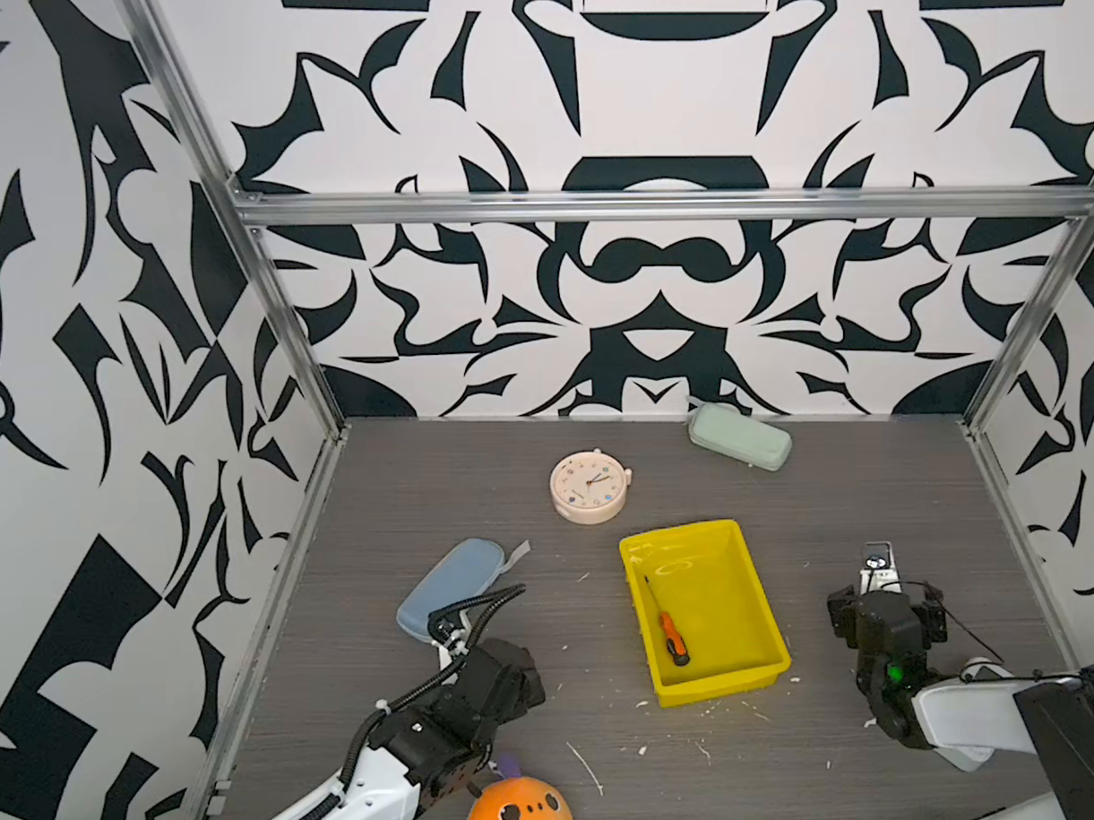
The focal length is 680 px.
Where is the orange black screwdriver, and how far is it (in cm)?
(679, 651), 92.4 cm
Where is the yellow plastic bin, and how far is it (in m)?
(706, 578), 1.004 m
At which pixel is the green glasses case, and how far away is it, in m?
(769, 446), 1.164 m
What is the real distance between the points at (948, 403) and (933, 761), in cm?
69.4
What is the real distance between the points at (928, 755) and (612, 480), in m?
0.593
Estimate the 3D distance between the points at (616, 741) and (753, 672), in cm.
19.7
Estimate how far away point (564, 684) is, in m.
0.920
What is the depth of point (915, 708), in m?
0.678
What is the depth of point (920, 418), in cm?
126.1
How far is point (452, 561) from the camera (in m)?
1.025
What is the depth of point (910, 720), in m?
0.687
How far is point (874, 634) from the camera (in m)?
0.737
